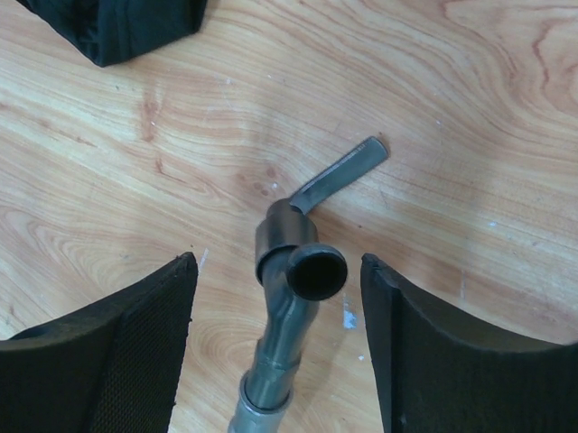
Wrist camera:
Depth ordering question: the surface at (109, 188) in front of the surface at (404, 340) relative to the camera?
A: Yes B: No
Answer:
B
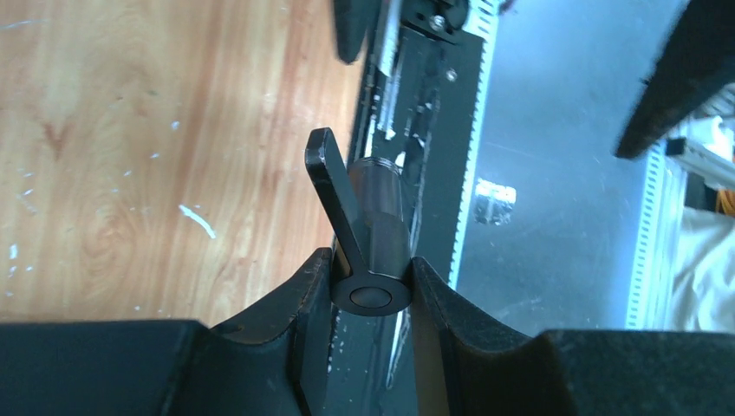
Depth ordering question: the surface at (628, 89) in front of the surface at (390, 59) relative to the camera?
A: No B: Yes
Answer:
A
